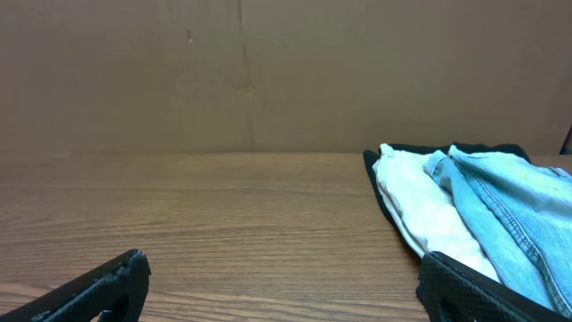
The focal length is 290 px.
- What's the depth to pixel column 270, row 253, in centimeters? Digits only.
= 36.4
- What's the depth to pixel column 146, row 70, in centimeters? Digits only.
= 57.9
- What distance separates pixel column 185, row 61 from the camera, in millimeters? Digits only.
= 567
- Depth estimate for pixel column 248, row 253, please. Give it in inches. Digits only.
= 14.4
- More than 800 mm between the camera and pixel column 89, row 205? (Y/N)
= N
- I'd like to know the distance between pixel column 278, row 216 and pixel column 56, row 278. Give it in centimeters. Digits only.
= 28.1
